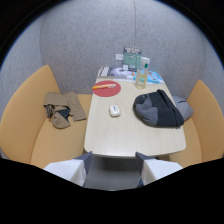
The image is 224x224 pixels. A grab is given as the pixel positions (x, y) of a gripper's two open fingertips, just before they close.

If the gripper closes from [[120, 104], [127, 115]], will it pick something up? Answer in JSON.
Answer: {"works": false, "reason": "misses"}

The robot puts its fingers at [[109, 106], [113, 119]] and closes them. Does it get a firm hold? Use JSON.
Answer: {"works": true}

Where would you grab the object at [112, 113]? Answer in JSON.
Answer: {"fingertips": [[107, 112], [121, 111]]}

